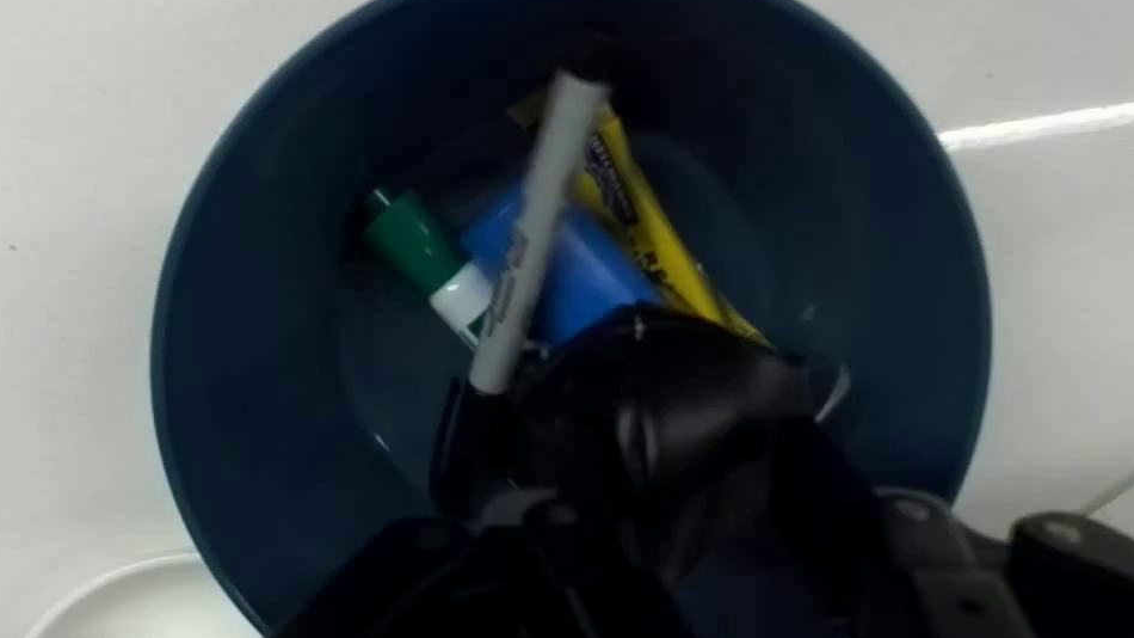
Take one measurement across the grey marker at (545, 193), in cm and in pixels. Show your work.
True size ≈ 7.5 cm
Opposite edges: (479, 393), (583, 80)
Size in pixels = √((583 - 479)² + (393 - 80)²) = 330 px
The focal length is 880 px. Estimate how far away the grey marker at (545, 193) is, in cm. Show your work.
Depth = focal length × true size / size in pixels = 880 × 7.5 / 330 = 20.0 cm
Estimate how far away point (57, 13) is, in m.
0.214
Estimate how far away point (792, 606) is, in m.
0.225
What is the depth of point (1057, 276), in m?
0.252
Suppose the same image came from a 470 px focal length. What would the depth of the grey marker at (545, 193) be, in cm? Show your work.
Depth = focal length × true size / size in pixels = 470 × 7.5 / 330 = 10.7 cm
